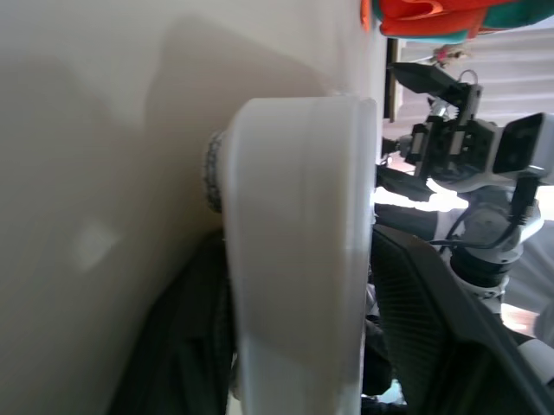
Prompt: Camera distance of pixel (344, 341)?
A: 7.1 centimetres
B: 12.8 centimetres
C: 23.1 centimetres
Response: A

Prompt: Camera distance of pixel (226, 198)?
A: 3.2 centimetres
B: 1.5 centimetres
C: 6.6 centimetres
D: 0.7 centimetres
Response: C

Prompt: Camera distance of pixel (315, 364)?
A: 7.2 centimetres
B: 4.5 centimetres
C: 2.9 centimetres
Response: A

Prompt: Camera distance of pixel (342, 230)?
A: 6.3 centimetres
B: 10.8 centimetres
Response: A

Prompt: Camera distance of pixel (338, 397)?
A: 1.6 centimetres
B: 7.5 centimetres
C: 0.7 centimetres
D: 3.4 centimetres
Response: B

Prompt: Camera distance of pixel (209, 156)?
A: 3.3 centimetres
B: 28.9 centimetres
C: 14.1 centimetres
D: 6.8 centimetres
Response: D

